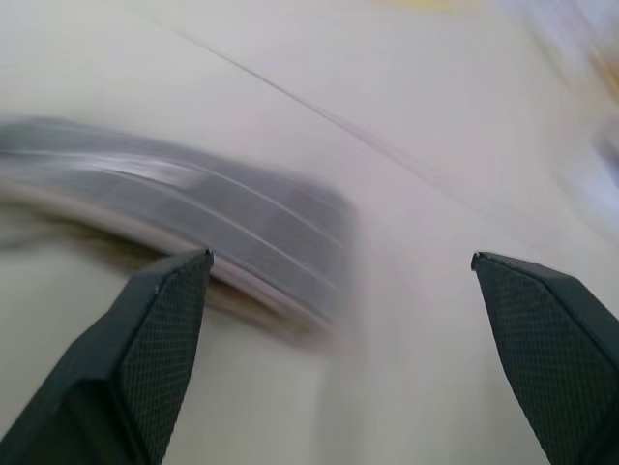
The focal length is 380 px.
Is the camera more than 40 mm away from pixel (492, 307)? Return a boolean. True
From this vantage point, how far off is pixel (579, 383)? Answer in a sentence. That's 62 mm.
What's the depth to pixel (545, 386)? Tell me briefly. Around 71 mm.
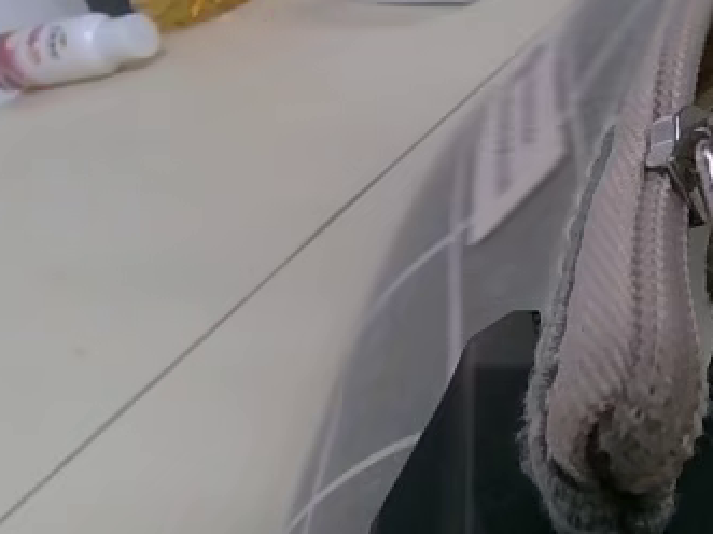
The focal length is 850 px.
Is the camera more than 100 mm away from pixel (571, 457)? Return a boolean. False
From this vantage point, how far off is pixel (640, 405)? Answer in a sentence. That's 58 mm.
What's the depth to pixel (640, 457)? Tell me briefly. Around 58 mm.
